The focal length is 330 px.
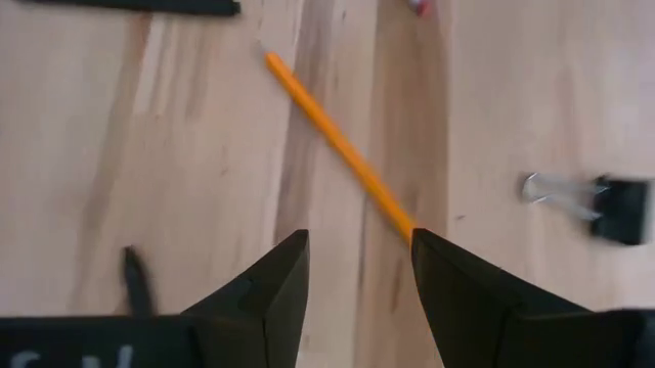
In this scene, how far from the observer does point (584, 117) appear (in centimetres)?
18.1

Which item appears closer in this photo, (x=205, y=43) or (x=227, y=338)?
(x=227, y=338)

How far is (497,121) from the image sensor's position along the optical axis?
0.591 ft

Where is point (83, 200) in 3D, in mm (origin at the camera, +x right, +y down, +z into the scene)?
(-129, 9, 169)

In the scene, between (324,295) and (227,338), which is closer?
(227,338)

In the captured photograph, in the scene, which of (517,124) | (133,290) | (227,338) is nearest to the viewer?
(227,338)

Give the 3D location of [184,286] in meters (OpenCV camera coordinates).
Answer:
(-0.072, 0.050, 0.160)

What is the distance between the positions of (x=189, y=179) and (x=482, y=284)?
0.493 feet

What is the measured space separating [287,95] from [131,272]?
4.64 inches

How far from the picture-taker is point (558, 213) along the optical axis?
0.556 feet

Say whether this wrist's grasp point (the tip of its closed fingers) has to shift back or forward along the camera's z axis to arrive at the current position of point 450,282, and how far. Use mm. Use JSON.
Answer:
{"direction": "back", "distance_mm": 32}

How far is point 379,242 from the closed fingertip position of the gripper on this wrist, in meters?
0.059

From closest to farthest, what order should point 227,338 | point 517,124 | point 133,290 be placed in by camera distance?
point 227,338 → point 133,290 → point 517,124

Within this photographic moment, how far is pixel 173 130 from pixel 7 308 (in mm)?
114

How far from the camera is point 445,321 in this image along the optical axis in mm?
81

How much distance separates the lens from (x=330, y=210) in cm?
16.9

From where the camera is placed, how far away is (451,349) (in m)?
0.078

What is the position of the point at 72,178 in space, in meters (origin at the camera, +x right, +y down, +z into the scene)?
(-0.136, -0.003, 0.172)

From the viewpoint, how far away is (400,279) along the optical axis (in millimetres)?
162

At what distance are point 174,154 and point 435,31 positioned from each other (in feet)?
0.532

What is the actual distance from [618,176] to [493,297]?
0.167 metres

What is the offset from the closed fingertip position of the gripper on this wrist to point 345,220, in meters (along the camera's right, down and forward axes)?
(-0.004, 0.000, 0.059)

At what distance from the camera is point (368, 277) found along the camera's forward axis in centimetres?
16.2

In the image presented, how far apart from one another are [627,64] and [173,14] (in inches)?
10.40

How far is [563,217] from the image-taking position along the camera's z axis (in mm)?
169

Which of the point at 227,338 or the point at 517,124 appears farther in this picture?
the point at 517,124

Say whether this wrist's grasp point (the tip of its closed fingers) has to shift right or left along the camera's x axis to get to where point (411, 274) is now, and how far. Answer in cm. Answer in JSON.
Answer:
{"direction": "right", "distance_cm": 2.8}
